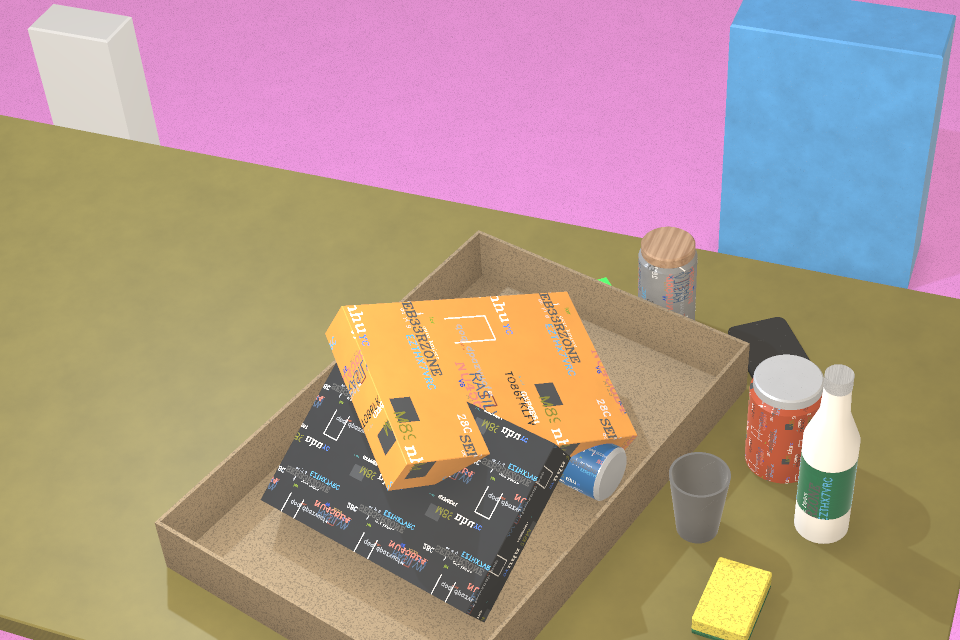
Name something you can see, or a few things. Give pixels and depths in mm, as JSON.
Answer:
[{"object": "box", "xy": [479, 365], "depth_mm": 1865}, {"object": "jar", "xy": [781, 415], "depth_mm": 1839}]

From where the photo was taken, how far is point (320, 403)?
188.9 centimetres

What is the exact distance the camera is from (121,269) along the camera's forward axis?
89.41 inches

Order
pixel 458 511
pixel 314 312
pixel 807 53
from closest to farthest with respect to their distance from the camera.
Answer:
pixel 458 511, pixel 314 312, pixel 807 53

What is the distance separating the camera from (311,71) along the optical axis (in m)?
4.12

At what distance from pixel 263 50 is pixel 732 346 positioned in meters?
2.47

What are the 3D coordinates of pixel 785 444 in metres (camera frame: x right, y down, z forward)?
(0.341, 0.139, 1.867)

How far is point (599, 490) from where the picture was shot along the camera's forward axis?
187.6cm

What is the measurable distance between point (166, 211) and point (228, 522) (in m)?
0.61

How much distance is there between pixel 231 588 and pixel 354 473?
0.18m

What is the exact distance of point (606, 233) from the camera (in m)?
2.27

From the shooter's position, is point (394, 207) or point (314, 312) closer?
point (314, 312)

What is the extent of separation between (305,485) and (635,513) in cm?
37.2

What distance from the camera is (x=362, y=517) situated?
1.82 metres

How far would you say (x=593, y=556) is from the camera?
1.82m

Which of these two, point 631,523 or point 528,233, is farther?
point 528,233

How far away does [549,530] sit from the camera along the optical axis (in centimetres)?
188.1

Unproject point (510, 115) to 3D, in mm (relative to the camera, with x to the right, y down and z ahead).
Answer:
(72, -482, 3937)
